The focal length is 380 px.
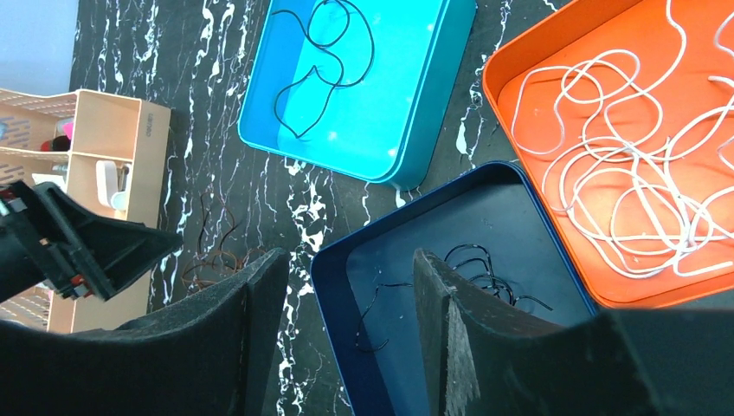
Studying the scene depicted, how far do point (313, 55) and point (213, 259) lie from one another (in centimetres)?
26.8

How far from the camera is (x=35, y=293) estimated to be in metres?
0.653

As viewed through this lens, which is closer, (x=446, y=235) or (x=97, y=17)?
(x=446, y=235)

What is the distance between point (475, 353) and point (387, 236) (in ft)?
0.901

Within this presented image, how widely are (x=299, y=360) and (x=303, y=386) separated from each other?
26 millimetres

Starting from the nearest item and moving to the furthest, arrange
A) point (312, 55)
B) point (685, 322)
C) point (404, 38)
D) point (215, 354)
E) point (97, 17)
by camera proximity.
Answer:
point (685, 322)
point (215, 354)
point (404, 38)
point (312, 55)
point (97, 17)

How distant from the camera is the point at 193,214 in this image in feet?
1.591

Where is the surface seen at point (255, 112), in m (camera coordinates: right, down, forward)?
(-0.114, -0.101, 0.381)

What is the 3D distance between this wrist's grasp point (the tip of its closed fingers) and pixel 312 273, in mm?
168

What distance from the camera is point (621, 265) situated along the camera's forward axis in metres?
0.250

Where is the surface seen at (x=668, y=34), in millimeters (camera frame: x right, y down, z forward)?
(200, -118, 247)

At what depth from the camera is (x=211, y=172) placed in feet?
1.556

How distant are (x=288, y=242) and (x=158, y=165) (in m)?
0.257

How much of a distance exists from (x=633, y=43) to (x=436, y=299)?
0.880ft

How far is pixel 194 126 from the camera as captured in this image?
0.499 metres

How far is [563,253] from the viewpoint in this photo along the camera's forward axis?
0.226 metres

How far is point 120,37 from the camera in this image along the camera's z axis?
0.616m

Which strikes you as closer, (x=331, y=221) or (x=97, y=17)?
(x=331, y=221)

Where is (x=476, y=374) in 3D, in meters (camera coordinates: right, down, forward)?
(0.019, 0.028, 0.065)

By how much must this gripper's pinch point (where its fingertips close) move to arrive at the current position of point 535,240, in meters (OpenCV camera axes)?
(0.133, 0.004, 0.129)

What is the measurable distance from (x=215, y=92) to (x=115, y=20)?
1.055 feet

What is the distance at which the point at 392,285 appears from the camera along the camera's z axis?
32.6 centimetres

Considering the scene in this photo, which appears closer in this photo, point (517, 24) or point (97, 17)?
point (517, 24)

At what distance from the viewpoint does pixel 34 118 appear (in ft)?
2.081

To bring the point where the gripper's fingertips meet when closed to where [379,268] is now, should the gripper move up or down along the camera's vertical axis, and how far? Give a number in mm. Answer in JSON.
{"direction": "down", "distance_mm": 34}

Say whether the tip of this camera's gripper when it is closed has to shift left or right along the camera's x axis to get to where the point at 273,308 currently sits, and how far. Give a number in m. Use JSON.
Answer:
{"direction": "left", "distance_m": 0.023}

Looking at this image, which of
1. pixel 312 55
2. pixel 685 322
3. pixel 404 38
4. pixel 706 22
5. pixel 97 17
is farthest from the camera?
pixel 97 17
